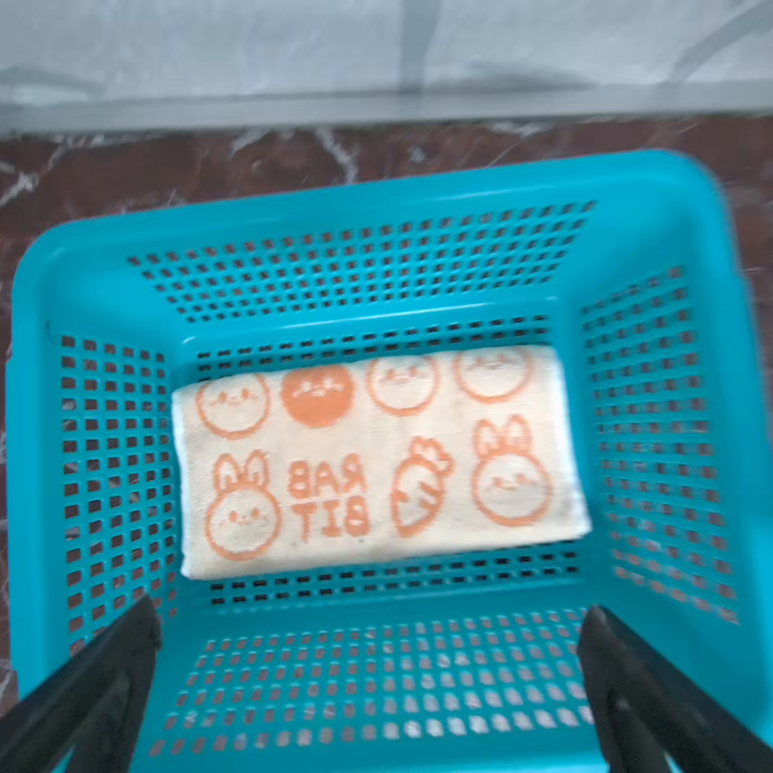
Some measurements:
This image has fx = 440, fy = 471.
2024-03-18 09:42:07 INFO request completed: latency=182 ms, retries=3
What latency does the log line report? The log line reports a latency of 182 ms.
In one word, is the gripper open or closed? Open
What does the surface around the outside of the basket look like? Dark reddish-brown with pale, marble-like veins
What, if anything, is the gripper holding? The gripper isn't holding anything.
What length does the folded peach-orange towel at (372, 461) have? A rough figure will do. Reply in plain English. It's 26 centimetres long.
